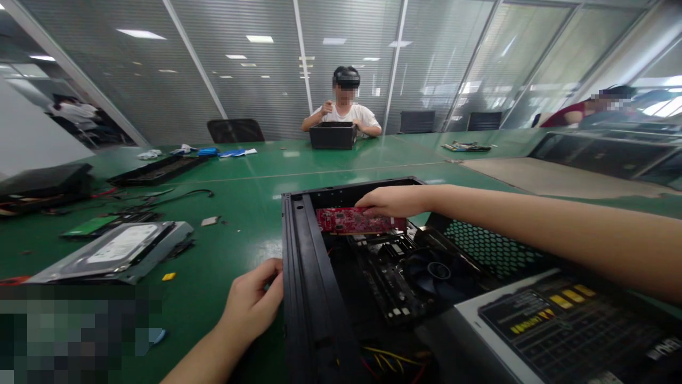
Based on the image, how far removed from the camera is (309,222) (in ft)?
0.757

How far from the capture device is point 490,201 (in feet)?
0.618

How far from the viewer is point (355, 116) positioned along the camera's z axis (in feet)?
4.459

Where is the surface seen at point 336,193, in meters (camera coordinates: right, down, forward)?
(-0.015, -0.012, 0.336)

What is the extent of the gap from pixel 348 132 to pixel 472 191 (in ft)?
3.277

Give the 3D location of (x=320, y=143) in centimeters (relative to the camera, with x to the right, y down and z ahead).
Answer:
(-14.6, -45.5, 106.4)

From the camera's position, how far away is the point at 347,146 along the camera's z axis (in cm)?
108.8

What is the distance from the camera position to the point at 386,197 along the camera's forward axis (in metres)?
0.255

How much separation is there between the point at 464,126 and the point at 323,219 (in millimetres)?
4310

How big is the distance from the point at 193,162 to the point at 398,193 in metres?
1.104

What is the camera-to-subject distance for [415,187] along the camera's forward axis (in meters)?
0.247

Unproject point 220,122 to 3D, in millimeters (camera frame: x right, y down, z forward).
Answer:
(-1339, -1084, 1803)

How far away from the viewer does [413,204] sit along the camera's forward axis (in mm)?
237

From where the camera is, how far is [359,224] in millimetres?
314

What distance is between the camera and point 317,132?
3.352 feet

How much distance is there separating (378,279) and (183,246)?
44.0 cm
